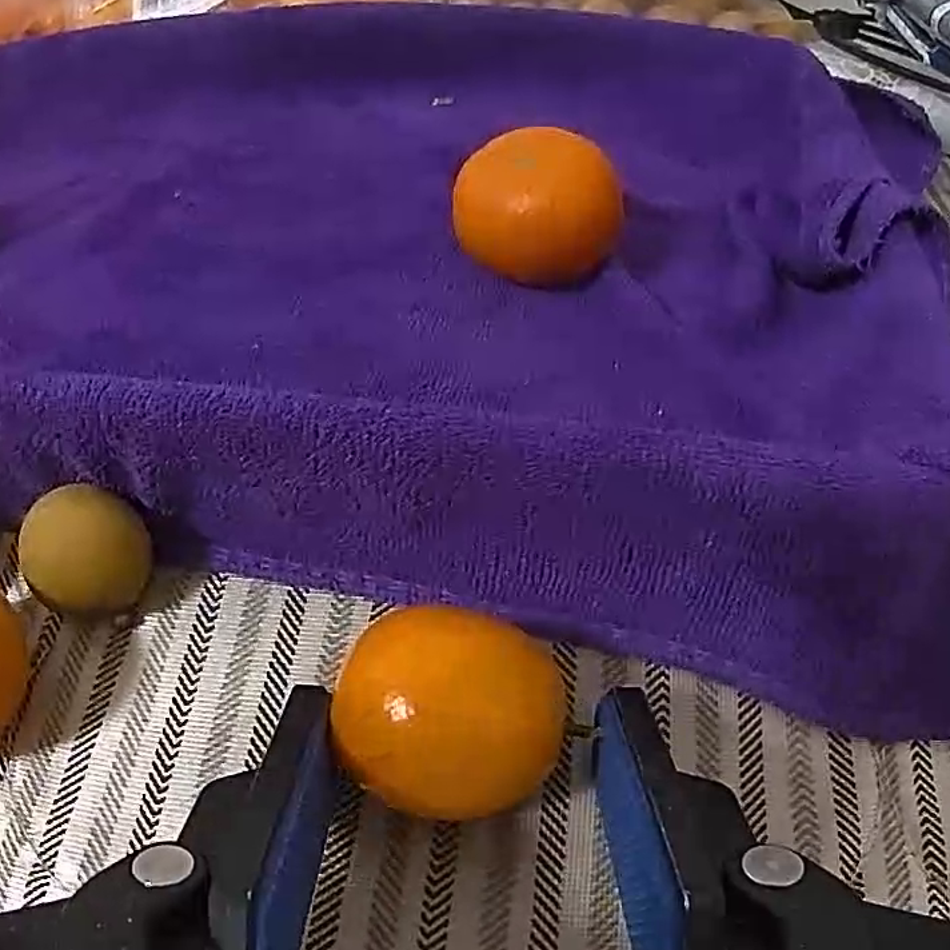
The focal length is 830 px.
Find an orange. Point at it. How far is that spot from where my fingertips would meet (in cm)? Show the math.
Where the fingertips would meet: pixel (473, 726), depth ≈ 12.9 cm
Orange: pixel (448, 711), depth ≈ 10.3 cm
Ahead = object depth − fingertip depth = 10.3 − 12.9 = -2.6 cm
Right of the fingertips ≈ -0.3 cm
Down from the fingertips ≈ -0.9 cm
Distance = √(ahead² + right² + down²) = √((-2.6)² + (-0.3)² + (-0.9)²) = 2.8 cm
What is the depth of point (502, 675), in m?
0.106
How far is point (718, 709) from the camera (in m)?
0.129
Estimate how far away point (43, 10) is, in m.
0.319
